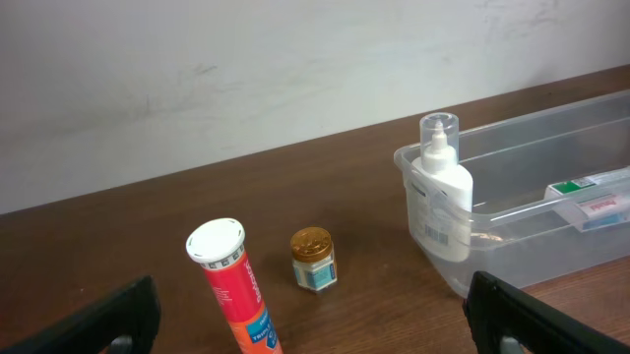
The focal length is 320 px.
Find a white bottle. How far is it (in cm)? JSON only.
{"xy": [445, 229], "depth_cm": 26.3}
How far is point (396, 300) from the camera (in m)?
0.285
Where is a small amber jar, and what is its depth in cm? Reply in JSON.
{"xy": [311, 240], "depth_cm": 29.4}
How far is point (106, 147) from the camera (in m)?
0.560
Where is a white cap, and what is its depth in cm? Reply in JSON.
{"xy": [218, 237], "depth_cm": 17.8}
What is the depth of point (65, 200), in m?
0.584
